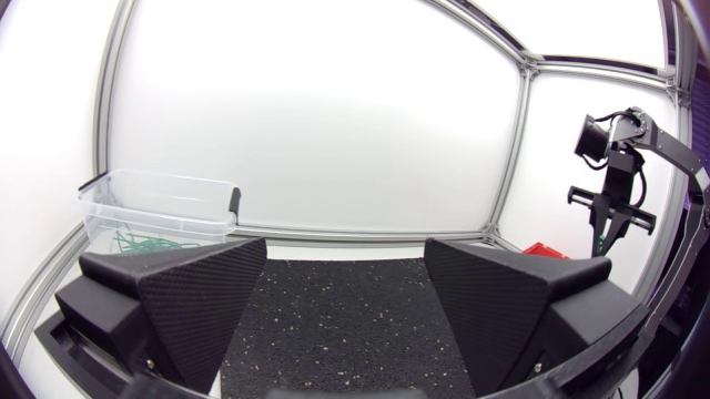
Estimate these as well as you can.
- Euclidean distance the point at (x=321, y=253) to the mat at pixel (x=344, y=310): 228 millimeters
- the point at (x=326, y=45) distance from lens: 548 millimeters
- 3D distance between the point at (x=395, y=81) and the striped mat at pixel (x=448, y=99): not in frame
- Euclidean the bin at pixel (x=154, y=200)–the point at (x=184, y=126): 192 millimeters
